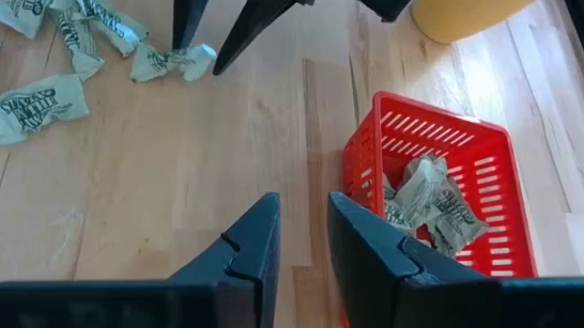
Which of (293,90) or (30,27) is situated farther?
(293,90)

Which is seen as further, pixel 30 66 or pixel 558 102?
pixel 558 102

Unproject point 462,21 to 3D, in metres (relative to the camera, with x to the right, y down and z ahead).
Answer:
(0.151, -0.127, 0.309)

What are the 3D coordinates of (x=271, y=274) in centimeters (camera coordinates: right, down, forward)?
(-0.4, 2.2, 7.2)

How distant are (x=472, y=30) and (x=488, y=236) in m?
0.191

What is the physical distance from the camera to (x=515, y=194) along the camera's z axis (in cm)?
23.3

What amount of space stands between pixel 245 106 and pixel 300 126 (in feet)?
0.136

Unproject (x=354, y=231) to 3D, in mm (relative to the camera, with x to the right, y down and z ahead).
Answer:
(14, 16, 82)

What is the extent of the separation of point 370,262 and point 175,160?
160 millimetres

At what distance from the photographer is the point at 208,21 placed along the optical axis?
0.246 metres

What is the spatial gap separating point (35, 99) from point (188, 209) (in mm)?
101

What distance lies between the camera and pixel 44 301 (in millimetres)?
33

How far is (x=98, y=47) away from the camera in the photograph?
0.208 m

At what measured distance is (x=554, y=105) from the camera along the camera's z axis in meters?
0.387

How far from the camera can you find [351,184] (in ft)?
0.764

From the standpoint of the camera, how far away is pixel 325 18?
294 millimetres

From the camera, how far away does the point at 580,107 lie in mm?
406

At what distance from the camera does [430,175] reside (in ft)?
0.755

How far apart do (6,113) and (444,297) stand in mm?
207

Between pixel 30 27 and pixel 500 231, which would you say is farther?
pixel 500 231

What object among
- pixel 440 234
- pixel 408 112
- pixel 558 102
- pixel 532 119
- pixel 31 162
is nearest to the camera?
pixel 31 162

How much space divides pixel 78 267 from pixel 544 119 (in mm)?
435

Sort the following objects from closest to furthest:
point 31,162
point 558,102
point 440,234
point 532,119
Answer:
point 31,162 → point 440,234 → point 532,119 → point 558,102
